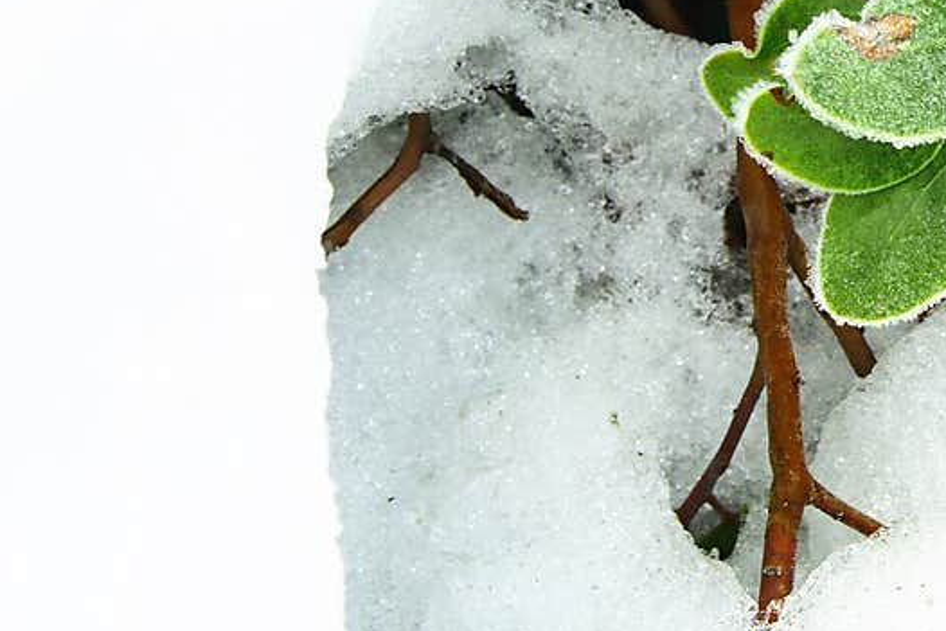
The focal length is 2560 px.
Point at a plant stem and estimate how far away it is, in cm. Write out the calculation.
Pixel: (403, 173)
Endpoints: (322, 232), (475, 168)
Span in the image = sqrt((475 - 322)**2 + (232 - 168)**2) = 166 px
True span ~ 2.5 cm
Depth = focal length * true span / span in the image = 2560 * 2.5 / 166 = 38.6 cm
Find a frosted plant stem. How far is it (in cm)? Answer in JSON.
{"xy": [756, 187], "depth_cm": 36.1}
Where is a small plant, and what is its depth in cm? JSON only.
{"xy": [883, 99], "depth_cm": 32.4}
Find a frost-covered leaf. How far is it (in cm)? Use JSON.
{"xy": [923, 58], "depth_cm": 32.8}
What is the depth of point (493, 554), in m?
0.37
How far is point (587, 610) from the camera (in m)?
0.36
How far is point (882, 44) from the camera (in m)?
0.33
